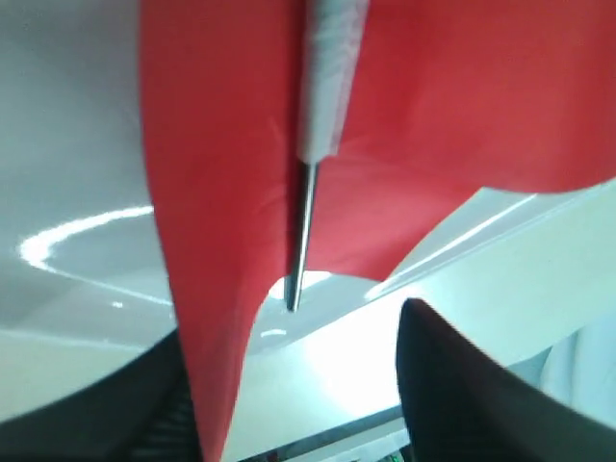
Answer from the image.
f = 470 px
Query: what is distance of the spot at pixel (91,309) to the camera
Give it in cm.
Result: Roughly 16.4 cm.
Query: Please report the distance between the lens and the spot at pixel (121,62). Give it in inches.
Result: Approximately 3.6 in.
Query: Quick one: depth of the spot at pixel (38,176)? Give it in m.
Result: Maybe 0.107 m.
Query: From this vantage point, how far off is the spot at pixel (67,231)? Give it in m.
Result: It's about 0.126 m away.
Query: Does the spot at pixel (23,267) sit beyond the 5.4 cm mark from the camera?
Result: Yes
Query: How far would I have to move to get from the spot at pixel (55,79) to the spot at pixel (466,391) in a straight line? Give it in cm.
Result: 9.1 cm or so.
